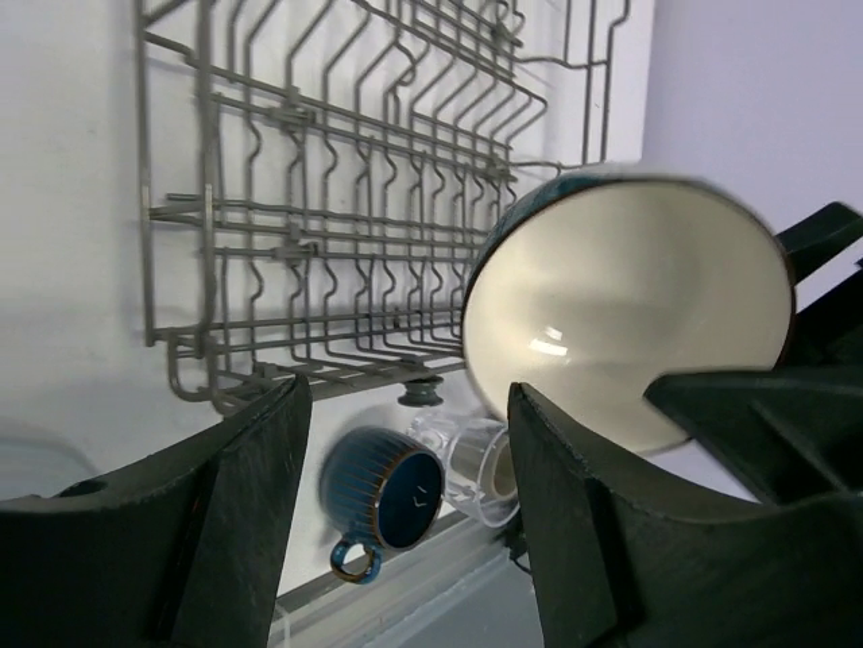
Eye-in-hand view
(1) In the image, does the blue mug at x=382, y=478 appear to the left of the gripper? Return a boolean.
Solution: true
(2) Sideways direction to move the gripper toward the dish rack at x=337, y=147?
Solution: left
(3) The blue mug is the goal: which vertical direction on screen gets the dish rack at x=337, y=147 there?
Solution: down
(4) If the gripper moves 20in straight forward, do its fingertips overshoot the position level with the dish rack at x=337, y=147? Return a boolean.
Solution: true
